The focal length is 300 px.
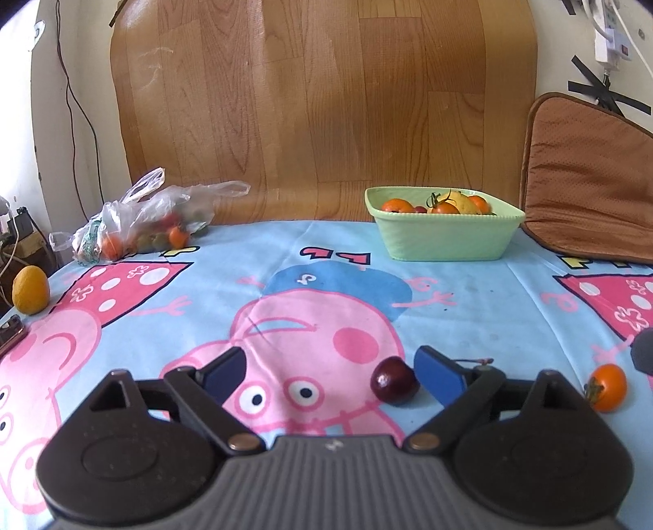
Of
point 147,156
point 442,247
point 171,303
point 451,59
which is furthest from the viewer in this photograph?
point 147,156

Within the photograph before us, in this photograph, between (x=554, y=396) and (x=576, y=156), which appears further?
(x=576, y=156)

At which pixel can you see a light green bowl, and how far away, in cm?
(445,237), 27.8 cm

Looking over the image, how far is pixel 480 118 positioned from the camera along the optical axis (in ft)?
1.22

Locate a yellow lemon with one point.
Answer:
(31,290)

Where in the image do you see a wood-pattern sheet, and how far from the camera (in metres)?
[323, 106], 0.403 metres

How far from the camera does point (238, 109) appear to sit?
42.6cm

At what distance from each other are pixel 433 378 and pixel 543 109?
0.47 meters

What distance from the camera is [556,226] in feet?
1.23

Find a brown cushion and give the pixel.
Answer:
[588, 179]

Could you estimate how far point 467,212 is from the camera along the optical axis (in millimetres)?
293

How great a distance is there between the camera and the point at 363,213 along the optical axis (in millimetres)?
464

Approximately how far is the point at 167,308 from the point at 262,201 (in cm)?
29.3

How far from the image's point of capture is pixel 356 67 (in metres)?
0.36

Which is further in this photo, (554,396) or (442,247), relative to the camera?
(442,247)

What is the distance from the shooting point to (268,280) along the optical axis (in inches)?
11.19

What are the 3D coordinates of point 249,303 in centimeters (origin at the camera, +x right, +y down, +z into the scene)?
(-7.1, 2.0, 24.9)

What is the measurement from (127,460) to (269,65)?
0.50 m

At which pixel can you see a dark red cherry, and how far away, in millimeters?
[394, 385], 146 millimeters

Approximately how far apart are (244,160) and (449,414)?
50.6 centimetres

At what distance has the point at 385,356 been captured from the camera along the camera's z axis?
186mm

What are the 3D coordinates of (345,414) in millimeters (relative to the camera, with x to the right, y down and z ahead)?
(6, 71, 149)

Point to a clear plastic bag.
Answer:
(151, 224)
